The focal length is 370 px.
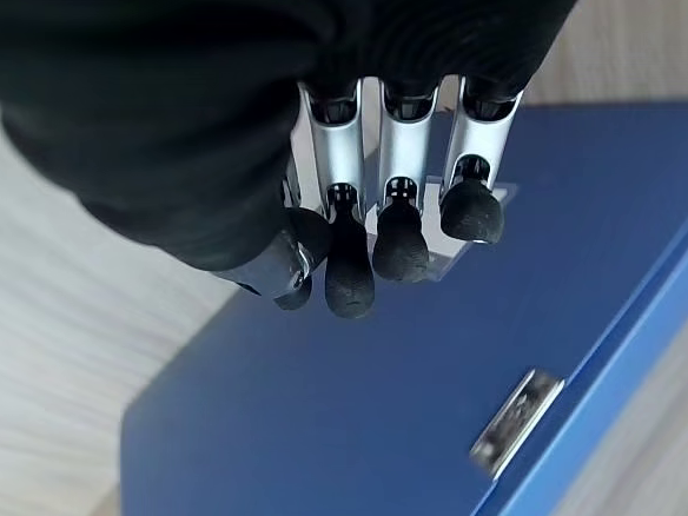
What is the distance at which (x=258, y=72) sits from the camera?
55mm

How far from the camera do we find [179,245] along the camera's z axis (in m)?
0.070

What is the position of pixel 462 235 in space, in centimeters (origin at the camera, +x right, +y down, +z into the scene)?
(4.0, -0.8, 12.6)

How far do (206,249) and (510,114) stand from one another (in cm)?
10.3

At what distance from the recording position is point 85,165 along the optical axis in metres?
0.049

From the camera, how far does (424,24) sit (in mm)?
75

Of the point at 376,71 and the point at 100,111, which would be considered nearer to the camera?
the point at 100,111

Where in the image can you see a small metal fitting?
(514, 407)

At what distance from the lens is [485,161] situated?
127 mm

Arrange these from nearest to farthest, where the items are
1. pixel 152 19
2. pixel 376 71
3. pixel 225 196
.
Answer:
pixel 152 19, pixel 225 196, pixel 376 71

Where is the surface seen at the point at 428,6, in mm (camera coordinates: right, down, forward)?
(15, -46, 71)

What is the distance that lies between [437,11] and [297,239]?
0.061 meters

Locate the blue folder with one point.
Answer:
(358, 417)

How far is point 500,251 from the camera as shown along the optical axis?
10.28 inches

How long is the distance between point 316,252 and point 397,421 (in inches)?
5.90

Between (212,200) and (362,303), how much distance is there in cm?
6.4

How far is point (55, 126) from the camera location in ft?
0.145

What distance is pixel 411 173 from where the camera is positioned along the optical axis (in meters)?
0.142

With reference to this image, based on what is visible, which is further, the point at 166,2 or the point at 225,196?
the point at 225,196
